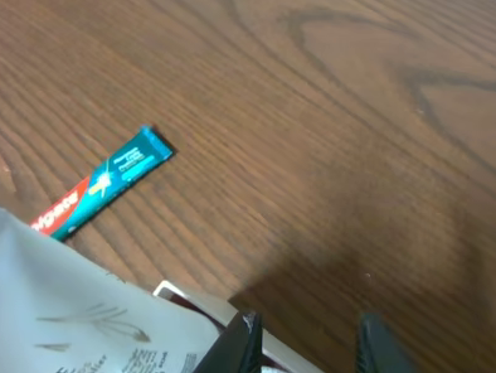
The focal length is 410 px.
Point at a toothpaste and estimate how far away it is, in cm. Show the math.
Pixel: (145, 153)
Opposite edges: (90, 175), (112, 200)
Size in the image = sqrt((112 - 90)**2 + (200 - 175)**2) = 33 px
Actual size ~ 2.4 cm
Depth = focal length * actual size / size in the image = 410 * 2.4 / 33 = 29.8 cm
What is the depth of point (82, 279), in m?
0.094
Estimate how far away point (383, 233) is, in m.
0.271
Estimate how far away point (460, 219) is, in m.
0.268
